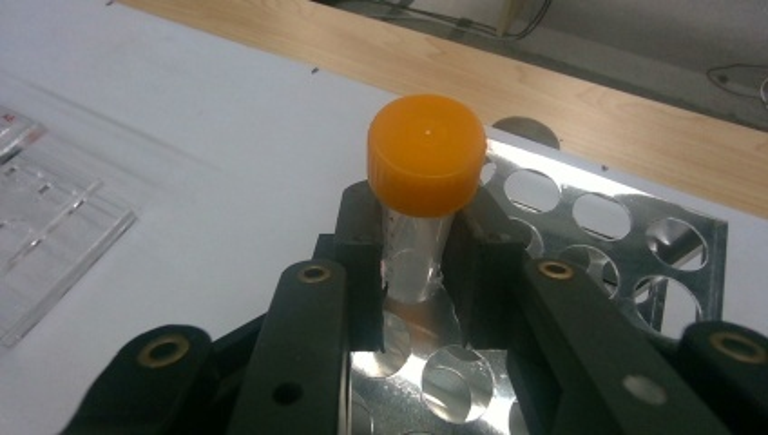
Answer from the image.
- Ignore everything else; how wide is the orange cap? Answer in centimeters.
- 1.8 centimetres.
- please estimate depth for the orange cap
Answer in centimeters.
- 6.0 centimetres.
